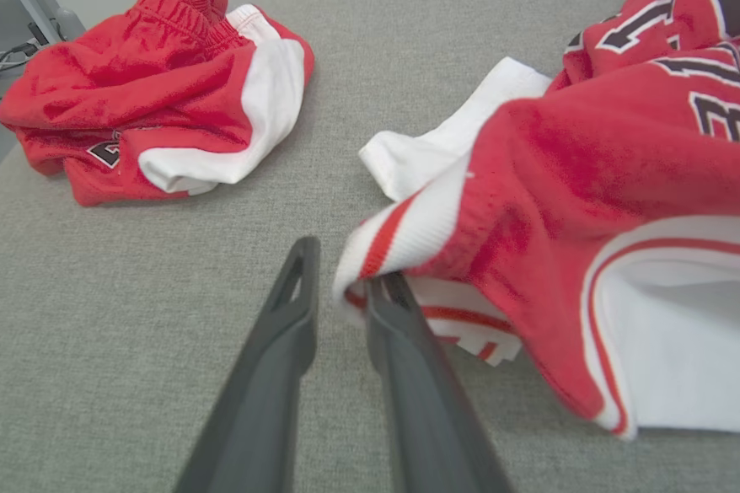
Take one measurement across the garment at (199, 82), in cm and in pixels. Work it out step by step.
True span ≈ 18.5 cm
Edges: (41, 171), (289, 32)
Span in the image = sqrt((289 - 41)^2 + (171 - 32)^2) = 284 px
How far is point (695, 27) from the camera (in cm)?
17.5
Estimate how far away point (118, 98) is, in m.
0.22
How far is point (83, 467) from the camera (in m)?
0.15
